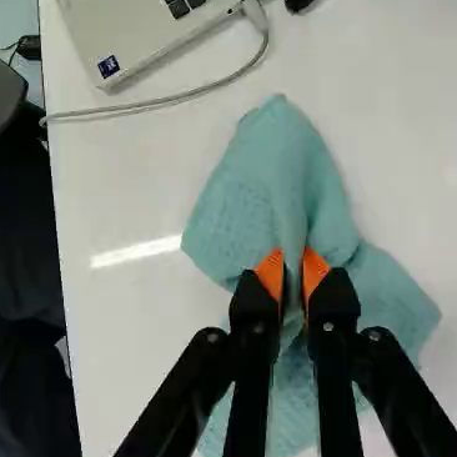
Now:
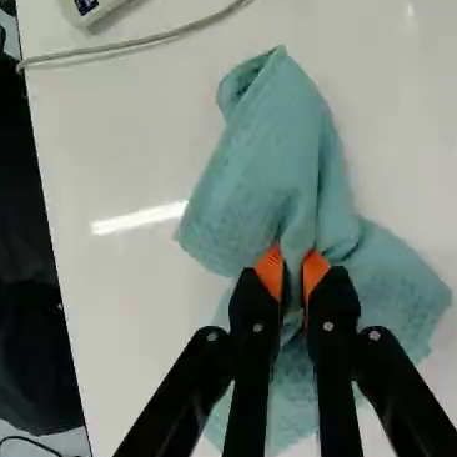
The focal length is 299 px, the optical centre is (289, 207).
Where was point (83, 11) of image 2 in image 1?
[105, 75]
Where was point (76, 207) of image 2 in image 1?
[89, 252]
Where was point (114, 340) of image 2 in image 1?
[118, 384]
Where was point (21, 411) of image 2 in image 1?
[12, 456]
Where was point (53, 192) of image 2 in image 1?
[67, 237]
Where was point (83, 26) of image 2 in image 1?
[105, 88]
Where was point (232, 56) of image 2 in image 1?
[239, 115]
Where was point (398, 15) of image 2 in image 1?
[387, 81]
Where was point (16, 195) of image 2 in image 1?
[25, 234]
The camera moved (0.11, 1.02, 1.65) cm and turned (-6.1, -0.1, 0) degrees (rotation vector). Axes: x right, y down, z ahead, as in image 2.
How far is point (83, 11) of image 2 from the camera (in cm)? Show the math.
Match in image 1: (105, 75)
Lens distortion: small
Without the rotation = (105, 75) rotated by (6.1, 0.1, 0) degrees = (96, 35)
Shift in y = 35 - 11 = 24 px
Pixels from centre = 35 - 207 = -172 px
Depth = (focal length * move down - pixels from centre * move ahead) / shift = (299 * 1.02 - (-172) * 1.65) / 24 = (304.98 - (-283.8)) / 24 = 588.78 / 24 = 24.5 cm
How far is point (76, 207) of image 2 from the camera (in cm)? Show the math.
Match in image 1: (89, 252)
Lens distortion: small
Without the rotation = (89, 252) rotated by (6.1, 0.1, 0) degrees = (92, 220)
Shift in x = 92 - 76 = 16 px
Pixels from centre = 92 - 289 = -197 px
Depth = (focal length * move right - pixels from centre * move ahead) / shift = (299 * 0.11 - (-197) * 1.65) / 16 = (32.89 - (-325.05)) / 16 = 357.94 / 16 = 22.4 cm
